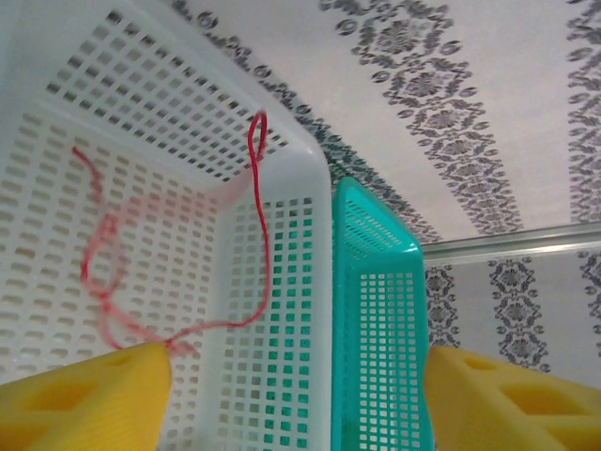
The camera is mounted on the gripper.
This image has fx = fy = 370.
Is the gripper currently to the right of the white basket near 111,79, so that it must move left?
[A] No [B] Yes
[B] Yes
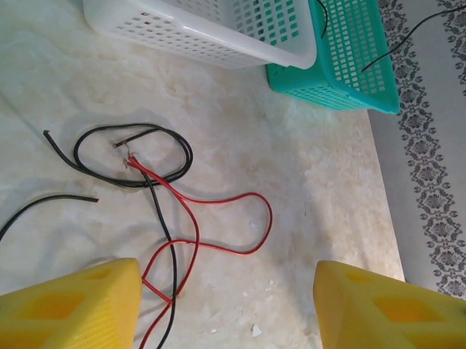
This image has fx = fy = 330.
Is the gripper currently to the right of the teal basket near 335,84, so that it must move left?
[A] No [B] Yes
[A] No
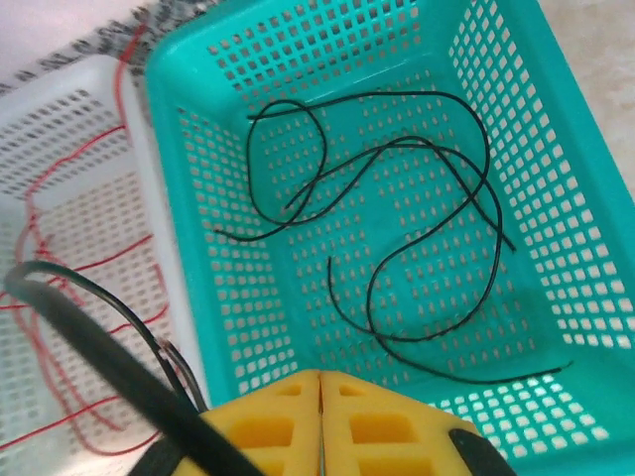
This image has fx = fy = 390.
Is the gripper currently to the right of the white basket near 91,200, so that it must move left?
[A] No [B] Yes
[B] Yes
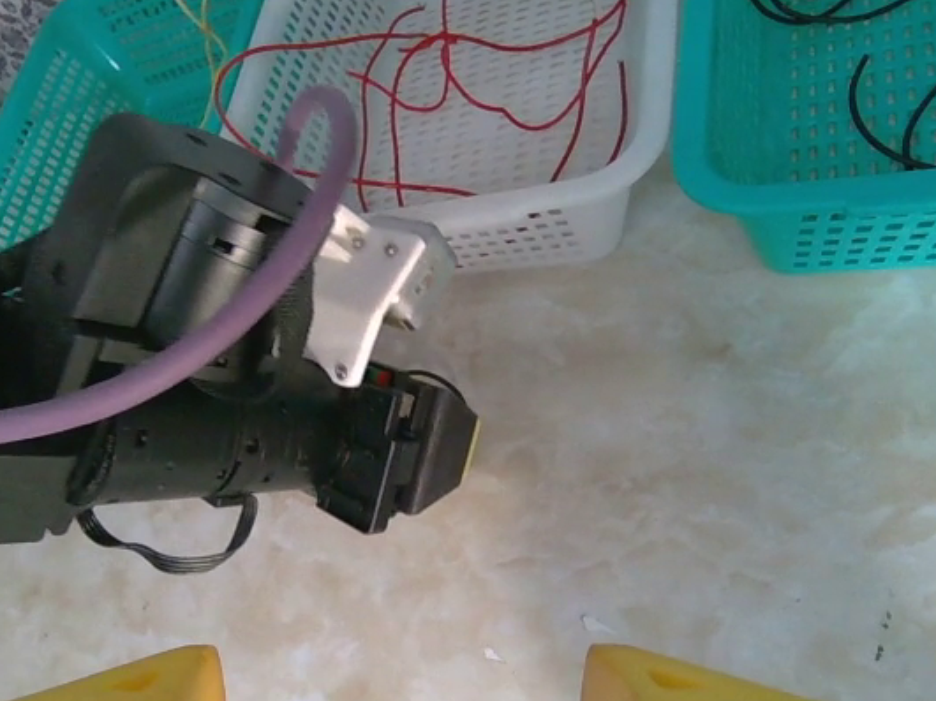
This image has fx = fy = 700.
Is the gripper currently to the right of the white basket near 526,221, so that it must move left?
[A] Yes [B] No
[B] No
